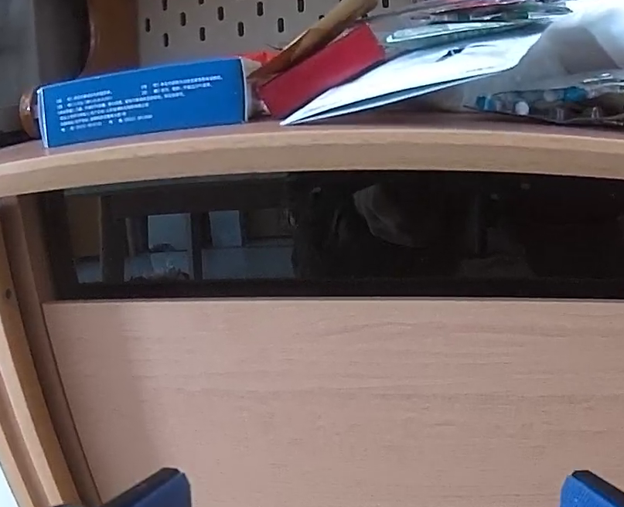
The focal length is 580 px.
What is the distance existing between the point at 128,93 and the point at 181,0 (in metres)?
0.343

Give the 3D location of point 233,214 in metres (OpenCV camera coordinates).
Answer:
(-0.034, -0.017, 0.246)

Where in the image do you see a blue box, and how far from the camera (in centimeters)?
[142,102], 25.2 centimeters

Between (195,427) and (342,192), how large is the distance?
0.434 ft

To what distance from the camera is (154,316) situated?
0.252 m

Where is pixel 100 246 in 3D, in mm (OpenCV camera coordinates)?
(-101, -5, 263)

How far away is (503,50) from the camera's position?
21.0cm

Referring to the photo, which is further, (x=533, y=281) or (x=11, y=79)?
(x=11, y=79)

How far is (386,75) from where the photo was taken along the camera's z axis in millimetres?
220

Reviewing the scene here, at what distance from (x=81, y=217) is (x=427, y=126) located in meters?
0.164

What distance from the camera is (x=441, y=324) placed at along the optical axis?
9.09 inches

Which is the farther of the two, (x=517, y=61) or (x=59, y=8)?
(x=59, y=8)

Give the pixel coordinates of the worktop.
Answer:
(316, 148)

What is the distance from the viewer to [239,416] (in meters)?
0.260

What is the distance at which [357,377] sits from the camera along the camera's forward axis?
0.244 metres

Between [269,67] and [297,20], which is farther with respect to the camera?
[297,20]

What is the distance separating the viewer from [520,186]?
0.722 ft

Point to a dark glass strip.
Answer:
[471, 245]

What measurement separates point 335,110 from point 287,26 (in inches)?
13.74

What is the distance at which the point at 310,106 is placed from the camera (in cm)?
22.8

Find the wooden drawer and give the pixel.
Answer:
(471, 419)
